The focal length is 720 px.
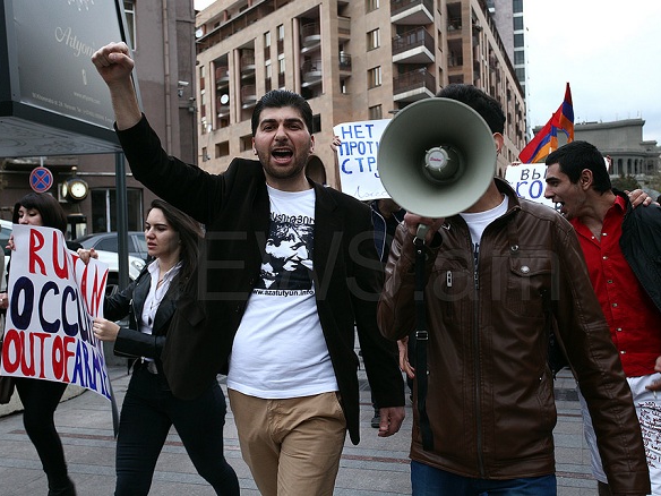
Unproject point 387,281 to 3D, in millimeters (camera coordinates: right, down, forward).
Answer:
(176, 103, 2218)

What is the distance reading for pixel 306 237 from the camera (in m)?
2.69

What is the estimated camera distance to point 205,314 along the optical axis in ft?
8.35

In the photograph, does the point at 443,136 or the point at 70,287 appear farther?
the point at 70,287

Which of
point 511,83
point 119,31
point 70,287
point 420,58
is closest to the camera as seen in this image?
point 70,287

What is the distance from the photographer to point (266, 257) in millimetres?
2633

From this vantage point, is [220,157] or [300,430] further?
[220,157]

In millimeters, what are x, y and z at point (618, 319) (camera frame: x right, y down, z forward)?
(1204, 300, 2999)

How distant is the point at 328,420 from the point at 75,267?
86.2 inches

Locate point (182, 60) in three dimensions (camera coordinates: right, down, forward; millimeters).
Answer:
(-5246, -6655, 25600)

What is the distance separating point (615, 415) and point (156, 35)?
24.3 m

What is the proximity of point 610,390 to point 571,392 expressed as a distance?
489 centimetres

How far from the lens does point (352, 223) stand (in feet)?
9.15

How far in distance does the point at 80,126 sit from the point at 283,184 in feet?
15.2

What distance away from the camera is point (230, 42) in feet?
187

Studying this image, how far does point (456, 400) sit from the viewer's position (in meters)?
2.12

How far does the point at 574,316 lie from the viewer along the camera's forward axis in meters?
2.24

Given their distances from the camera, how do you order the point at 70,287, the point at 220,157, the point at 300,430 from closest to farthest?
the point at 300,430 → the point at 70,287 → the point at 220,157

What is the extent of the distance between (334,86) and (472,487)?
1725 inches

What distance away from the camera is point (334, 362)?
258cm

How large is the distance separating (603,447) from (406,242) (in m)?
0.91

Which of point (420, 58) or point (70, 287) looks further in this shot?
point (420, 58)

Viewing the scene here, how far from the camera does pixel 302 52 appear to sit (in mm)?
48483
